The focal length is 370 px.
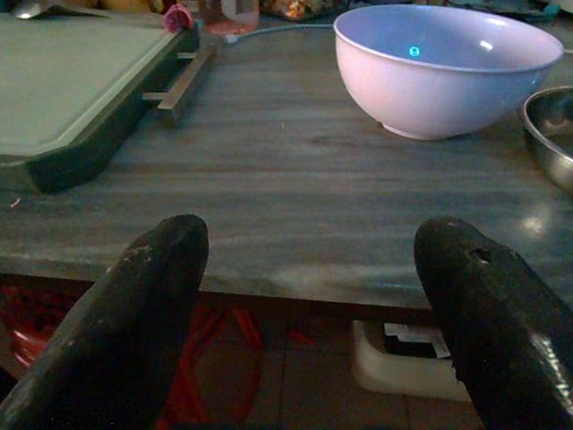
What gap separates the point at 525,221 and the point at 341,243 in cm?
10.5

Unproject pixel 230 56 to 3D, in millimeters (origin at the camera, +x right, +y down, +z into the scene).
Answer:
(-56, -150, 341)

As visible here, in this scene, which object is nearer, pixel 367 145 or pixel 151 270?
pixel 151 270

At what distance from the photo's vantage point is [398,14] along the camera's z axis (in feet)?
0.886

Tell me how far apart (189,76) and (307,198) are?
0.162 metres

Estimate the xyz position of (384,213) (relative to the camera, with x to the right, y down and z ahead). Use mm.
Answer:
(51, -1, 194)

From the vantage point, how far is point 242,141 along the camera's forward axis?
0.783 feet

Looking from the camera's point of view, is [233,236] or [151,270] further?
[233,236]

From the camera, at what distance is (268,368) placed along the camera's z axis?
0.838 meters

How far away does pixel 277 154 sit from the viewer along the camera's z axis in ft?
0.755

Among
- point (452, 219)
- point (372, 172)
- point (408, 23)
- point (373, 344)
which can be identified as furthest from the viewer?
point (373, 344)

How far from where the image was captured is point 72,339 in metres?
0.056

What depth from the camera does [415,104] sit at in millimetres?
212

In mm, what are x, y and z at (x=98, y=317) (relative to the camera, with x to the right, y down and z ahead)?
(-31, 17, 59)

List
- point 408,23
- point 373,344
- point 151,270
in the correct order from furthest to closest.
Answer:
1. point 373,344
2. point 408,23
3. point 151,270

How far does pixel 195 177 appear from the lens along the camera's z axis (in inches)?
8.29

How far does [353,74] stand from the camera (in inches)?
9.10

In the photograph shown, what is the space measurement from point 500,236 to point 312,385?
73.9 centimetres

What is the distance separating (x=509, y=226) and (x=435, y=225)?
127 millimetres

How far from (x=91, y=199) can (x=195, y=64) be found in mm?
169

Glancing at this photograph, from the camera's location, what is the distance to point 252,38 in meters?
0.382

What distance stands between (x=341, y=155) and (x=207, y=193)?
0.290 ft

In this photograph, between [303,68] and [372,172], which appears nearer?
[372,172]
